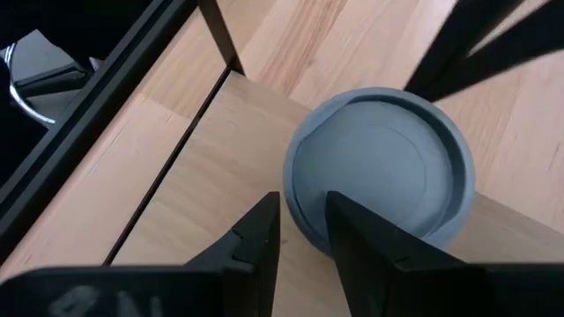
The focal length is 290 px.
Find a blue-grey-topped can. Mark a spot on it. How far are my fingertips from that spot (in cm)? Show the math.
Where the fingertips would meet: at (307, 205), depth ≈ 10.9 cm
Blue-grey-topped can: at (379, 150), depth ≈ 10.8 cm
Ahead = object depth − fingertip depth = 10.8 − 10.9 = -0.1 cm
Right of the fingertips ≈ 2.7 cm
Down from the fingertips ≈ -2.1 cm
Distance = √(ahead² + right² + down²) = √((-0.1)² + 2.7² + (-2.1)²) = 3.4 cm
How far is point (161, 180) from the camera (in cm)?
13.6
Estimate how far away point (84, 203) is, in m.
0.177
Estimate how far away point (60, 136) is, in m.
0.183
